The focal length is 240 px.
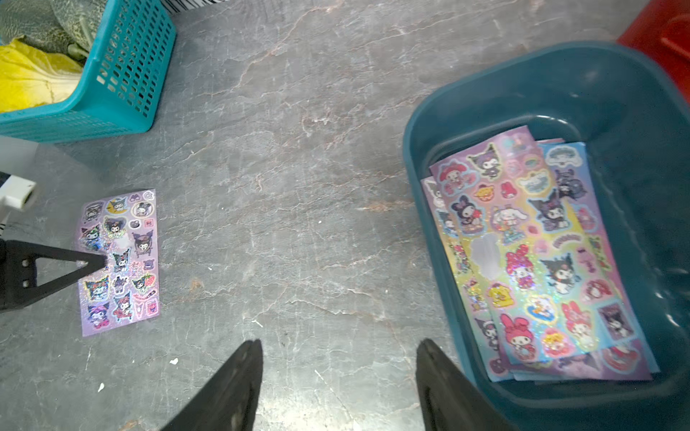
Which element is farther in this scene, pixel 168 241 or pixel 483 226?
pixel 168 241

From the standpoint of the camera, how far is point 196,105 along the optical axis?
0.37m

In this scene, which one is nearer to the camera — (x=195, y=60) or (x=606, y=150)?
(x=606, y=150)

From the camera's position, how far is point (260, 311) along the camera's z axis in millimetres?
266

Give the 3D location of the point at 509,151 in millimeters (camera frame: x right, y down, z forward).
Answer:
(154, -53, 217)

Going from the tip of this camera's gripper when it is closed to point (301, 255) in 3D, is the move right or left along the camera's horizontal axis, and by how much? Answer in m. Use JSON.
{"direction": "left", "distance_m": 0.041}

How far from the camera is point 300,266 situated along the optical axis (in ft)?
0.87

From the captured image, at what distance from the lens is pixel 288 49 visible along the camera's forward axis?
34.5 centimetres

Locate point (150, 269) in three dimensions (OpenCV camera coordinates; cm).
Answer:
(-25.2, 7.0, 32.4)

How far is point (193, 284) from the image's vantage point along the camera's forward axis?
0.30 metres

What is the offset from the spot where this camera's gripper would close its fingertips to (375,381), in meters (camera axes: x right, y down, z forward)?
(0.033, 0.091, 0.123)

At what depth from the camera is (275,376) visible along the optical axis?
245 mm

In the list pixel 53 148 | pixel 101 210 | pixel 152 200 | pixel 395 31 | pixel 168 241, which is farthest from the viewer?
pixel 53 148

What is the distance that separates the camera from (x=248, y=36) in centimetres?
37.6

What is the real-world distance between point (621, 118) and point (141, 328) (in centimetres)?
51.2

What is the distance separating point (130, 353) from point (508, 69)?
487mm

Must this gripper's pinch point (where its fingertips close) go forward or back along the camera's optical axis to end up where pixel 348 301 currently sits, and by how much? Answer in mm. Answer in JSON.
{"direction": "forward", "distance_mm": 146}

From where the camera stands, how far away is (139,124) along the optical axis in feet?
1.21

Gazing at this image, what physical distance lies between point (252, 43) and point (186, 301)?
0.36 meters

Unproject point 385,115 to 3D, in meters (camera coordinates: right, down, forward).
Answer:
(0.055, -0.106, 0.276)

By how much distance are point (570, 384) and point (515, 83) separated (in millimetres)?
216

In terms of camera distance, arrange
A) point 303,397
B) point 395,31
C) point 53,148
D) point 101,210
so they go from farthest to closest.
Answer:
1. point 53,148
2. point 101,210
3. point 395,31
4. point 303,397

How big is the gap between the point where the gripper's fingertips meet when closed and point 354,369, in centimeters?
15.6

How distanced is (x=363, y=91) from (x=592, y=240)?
255 millimetres

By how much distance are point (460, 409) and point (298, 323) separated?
0.21m

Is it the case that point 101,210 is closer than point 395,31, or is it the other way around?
point 395,31

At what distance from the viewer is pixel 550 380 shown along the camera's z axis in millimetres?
178
